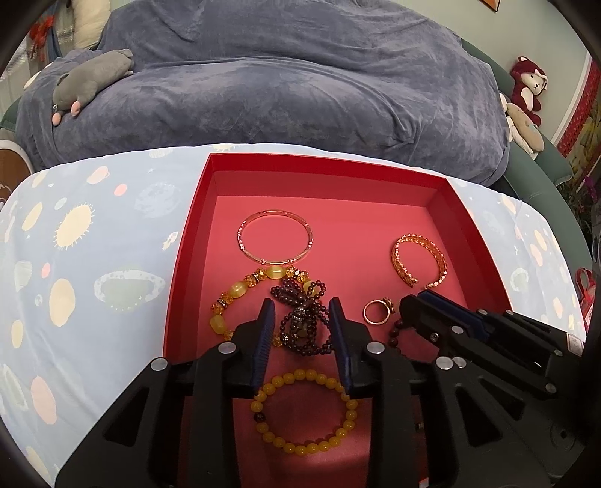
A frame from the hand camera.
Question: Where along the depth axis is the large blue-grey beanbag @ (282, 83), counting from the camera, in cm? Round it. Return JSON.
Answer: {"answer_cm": 56}

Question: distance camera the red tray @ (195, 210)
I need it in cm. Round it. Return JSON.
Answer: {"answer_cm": 15}

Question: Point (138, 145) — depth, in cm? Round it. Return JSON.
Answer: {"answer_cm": 55}

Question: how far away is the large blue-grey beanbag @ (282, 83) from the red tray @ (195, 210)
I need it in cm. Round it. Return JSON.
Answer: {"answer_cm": 62}

